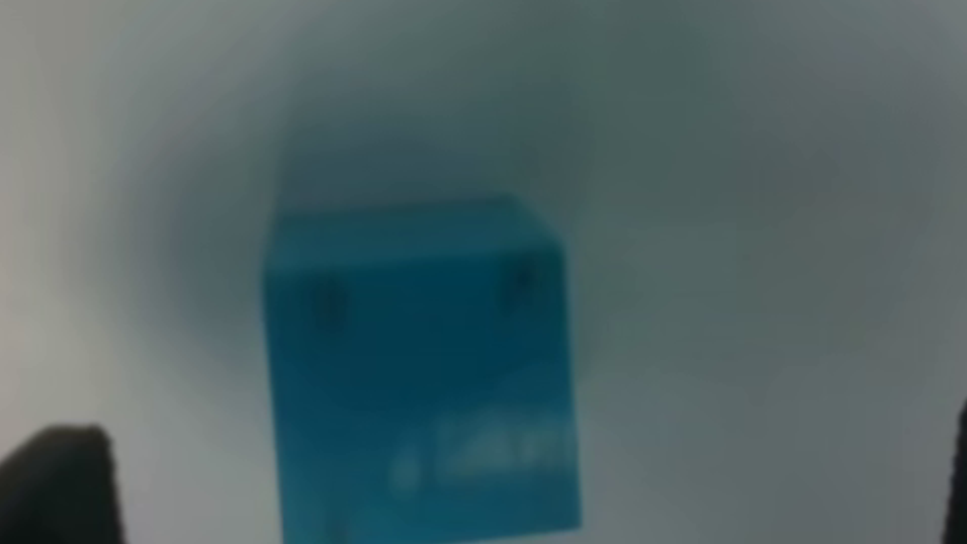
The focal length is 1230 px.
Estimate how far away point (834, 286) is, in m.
0.21
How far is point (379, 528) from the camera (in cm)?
16.0
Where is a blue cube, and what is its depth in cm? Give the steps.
Position in the image: (417, 320)
Edges: (271, 391), (569, 366)
Size in the image = √((569 - 271)² + (391 - 366)²) = 299 px
Physical size ≈ 3.9 cm
Depth = focal length · physical size / size in the image = 1230 · 3.9 / 299 = 16.0 cm
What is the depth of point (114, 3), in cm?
19.0
